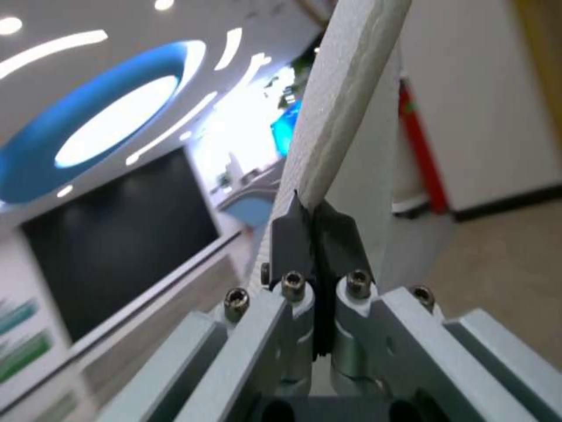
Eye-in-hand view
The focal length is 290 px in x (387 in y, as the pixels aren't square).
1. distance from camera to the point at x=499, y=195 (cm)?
That's 122.9 centimetres.
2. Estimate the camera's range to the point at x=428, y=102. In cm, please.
Around 131.8 centimetres.
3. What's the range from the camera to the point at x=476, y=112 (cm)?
Looks like 118.9 centimetres.
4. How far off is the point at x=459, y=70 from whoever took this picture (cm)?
Around 118.1 centimetres.
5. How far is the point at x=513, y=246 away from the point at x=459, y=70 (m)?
Roughly 0.570 metres.
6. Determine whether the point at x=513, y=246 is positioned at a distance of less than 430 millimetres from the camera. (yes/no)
no
